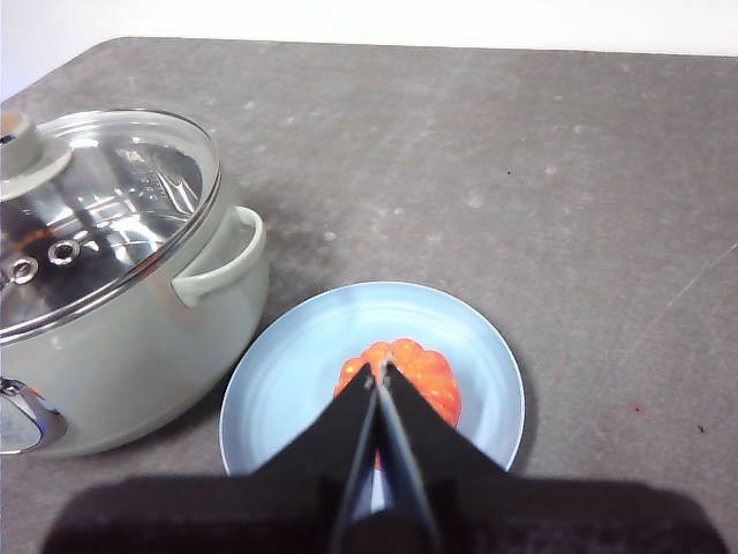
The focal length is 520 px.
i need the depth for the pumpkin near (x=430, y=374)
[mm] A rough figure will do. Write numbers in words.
three hundred twelve millimetres
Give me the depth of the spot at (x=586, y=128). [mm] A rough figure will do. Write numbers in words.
five hundred sixty-five millimetres
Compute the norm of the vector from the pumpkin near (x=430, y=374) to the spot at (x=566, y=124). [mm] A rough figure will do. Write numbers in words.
three hundred ninety-one millimetres
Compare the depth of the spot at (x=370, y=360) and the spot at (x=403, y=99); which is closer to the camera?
the spot at (x=370, y=360)
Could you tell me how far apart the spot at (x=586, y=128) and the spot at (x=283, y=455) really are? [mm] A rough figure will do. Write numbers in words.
five hundred seventy millimetres
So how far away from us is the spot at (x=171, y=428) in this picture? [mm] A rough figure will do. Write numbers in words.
three hundred seventy-two millimetres
